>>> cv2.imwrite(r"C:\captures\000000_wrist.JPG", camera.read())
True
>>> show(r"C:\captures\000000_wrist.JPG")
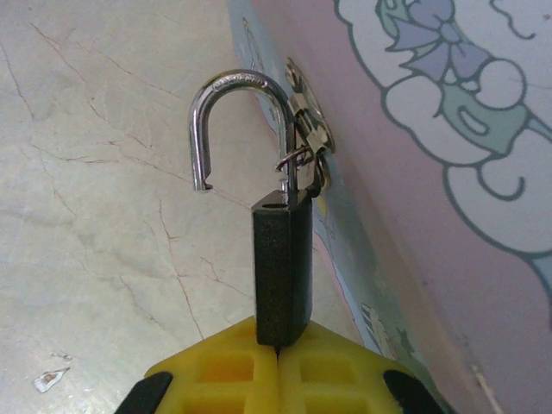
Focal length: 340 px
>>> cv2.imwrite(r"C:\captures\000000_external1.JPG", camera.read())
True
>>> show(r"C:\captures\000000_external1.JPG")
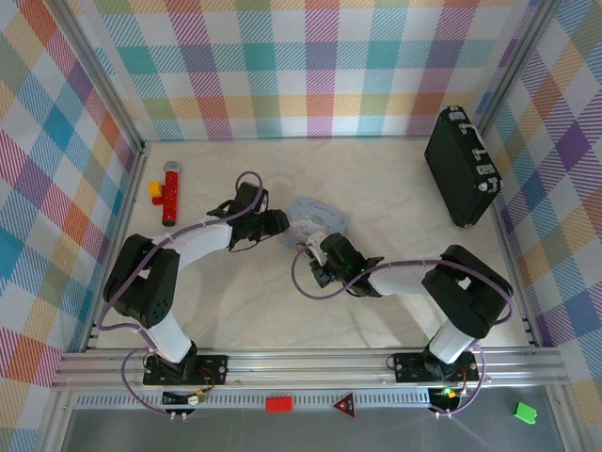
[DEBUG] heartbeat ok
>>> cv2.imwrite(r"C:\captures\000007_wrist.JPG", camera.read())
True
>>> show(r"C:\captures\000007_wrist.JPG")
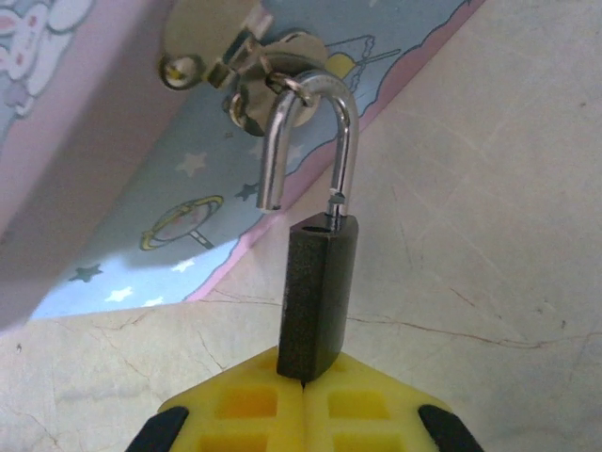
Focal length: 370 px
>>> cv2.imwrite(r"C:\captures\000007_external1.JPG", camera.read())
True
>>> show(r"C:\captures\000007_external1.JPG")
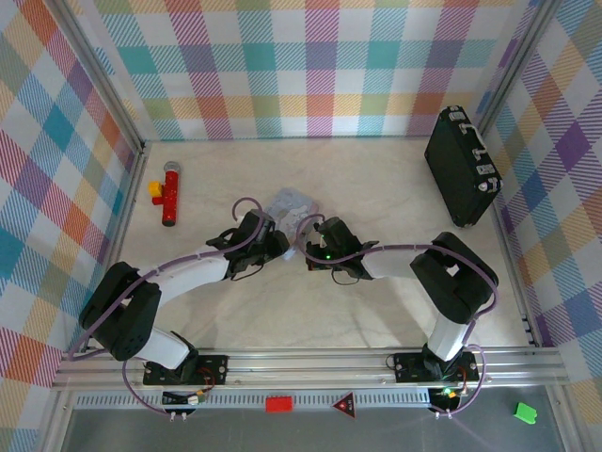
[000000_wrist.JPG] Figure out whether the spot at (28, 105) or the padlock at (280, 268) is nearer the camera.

Of the padlock at (280, 268) and the spot at (28, 105), the lower depth value goes to the padlock at (280, 268).

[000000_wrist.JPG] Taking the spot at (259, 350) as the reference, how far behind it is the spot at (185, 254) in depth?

The front-to-back separation from the spot at (259, 350) back to the spot at (185, 254) is 52mm.

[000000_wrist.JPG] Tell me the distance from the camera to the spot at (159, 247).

The spot at (159, 247) has a depth from the camera of 126mm.

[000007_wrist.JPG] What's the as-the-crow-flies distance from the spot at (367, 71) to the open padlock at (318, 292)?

The distance separating the spot at (367, 71) and the open padlock at (318, 292) is roughly 55mm.

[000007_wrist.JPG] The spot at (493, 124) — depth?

From the lens, the spot at (493, 124) is about 93mm away.

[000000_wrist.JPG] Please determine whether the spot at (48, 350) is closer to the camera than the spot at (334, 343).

No

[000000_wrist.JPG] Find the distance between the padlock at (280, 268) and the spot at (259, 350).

From the padlock at (280, 268) to the spot at (259, 350) it is 18mm.

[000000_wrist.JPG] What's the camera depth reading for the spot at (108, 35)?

The photo places the spot at (108, 35) at a depth of 159mm.

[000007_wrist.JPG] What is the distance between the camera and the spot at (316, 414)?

Looking through the camera, the spot at (316, 414) is about 62mm away.

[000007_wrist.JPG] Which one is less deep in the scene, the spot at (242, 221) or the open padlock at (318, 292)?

Comparing the spot at (242, 221) and the open padlock at (318, 292), the smaller distance from the camera belongs to the open padlock at (318, 292).

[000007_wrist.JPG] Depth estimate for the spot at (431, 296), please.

Relative to the camera, the spot at (431, 296) sits at a depth of 96mm.

